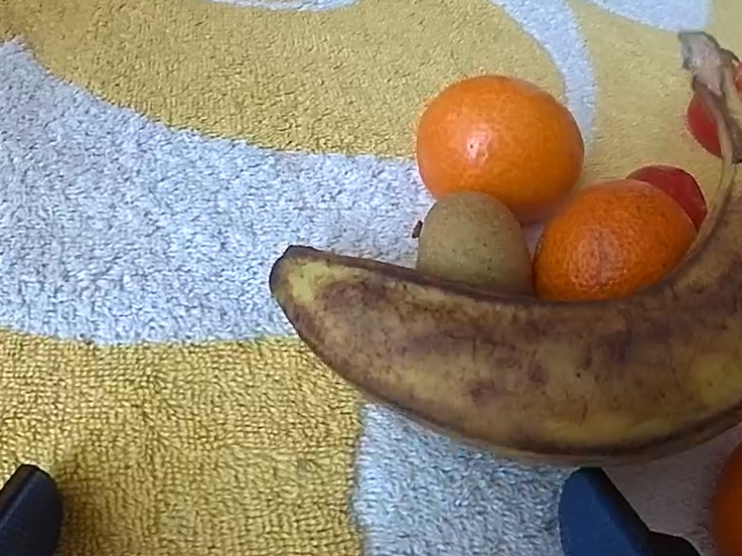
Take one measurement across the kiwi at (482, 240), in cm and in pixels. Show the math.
True size ≈ 2.4 cm
Opposite edges: (419, 229), (527, 248)
Size in pixels = √((527 − 419)² + (248 − 229)²) = 110 px
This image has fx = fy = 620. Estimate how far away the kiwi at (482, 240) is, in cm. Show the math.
Distance = focal length × true size ÷ size in pixels = 620 × 2.4 ÷ 110 = 13.5 cm
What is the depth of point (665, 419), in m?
0.088
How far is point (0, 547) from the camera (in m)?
0.083
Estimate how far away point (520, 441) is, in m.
0.095
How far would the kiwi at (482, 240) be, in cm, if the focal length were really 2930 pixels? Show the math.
Distance = focal length × true size ÷ size in pixels = 2930 × 2.4 ÷ 110 = 63.9 cm
